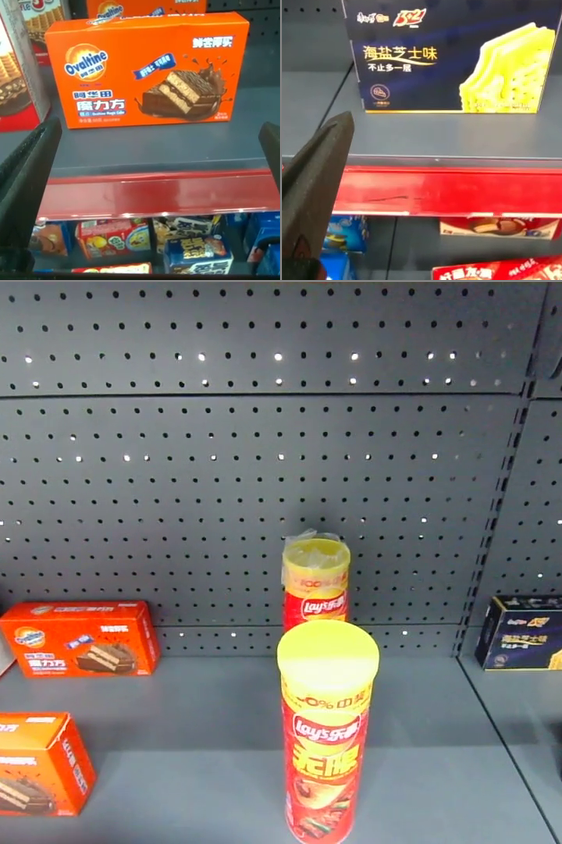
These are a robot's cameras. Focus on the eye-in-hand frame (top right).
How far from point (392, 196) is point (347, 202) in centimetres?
3.8

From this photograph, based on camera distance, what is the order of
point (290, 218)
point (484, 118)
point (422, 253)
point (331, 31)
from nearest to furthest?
point (290, 218) → point (484, 118) → point (331, 31) → point (422, 253)

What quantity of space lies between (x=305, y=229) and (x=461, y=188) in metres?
0.164

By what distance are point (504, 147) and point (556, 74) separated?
0.487 ft

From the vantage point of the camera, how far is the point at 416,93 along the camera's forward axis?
26.5 centimetres

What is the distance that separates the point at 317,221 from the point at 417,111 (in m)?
0.196

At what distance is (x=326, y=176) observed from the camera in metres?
0.097

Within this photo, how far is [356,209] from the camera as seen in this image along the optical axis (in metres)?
0.248

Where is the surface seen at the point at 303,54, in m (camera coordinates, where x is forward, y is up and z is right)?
(0.385, 0.111, -0.153)

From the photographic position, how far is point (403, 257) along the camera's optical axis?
2.046ft

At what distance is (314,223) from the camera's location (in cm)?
8.8

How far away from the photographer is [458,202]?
0.781 ft

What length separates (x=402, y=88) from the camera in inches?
10.33

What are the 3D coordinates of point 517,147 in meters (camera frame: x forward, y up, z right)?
(0.237, -0.007, 0.080)

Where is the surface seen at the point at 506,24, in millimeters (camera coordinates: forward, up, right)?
(217, 90, 65)

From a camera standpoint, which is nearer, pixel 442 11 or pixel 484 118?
pixel 442 11

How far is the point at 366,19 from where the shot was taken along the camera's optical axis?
22.4 centimetres

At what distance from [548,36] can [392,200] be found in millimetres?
183

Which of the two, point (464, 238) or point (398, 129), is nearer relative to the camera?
point (398, 129)

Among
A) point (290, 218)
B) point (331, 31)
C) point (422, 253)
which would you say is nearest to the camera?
point (290, 218)

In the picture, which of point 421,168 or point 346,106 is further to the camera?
point 346,106

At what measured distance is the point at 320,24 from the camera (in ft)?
1.520

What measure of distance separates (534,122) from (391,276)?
0.474 m
